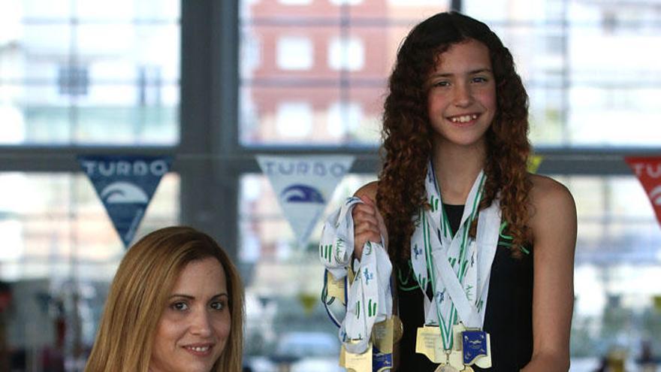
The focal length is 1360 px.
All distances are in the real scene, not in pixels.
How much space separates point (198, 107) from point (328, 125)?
0.99 m

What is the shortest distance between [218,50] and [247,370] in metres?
2.49

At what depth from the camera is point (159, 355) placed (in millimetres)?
2832

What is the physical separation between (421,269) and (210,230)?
641 cm

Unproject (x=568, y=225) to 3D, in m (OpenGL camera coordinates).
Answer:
(0.58, -0.10, -3.31)

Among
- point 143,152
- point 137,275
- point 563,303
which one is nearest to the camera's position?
point 137,275

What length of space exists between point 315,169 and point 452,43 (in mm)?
4586

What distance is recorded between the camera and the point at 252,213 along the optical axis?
32.9 ft

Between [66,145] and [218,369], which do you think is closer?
[218,369]

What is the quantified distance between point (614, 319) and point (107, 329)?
26.1 feet

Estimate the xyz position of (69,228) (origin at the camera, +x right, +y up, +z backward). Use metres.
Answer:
(-1.95, -0.32, -10.22)

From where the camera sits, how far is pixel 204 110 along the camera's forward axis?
9.59 metres

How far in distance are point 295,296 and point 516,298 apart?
23.4ft

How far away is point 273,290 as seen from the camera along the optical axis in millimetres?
10273

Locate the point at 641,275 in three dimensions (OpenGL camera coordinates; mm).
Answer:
(2329, -669, -10211)

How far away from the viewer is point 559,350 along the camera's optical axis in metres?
3.21

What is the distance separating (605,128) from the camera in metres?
10.0

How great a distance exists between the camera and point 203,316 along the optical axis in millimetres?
2830

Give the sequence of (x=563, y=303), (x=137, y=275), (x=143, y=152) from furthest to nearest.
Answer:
(x=143, y=152) → (x=563, y=303) → (x=137, y=275)

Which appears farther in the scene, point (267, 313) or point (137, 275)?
point (267, 313)

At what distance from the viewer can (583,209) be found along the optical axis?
10125 millimetres

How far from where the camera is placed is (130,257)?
277 centimetres
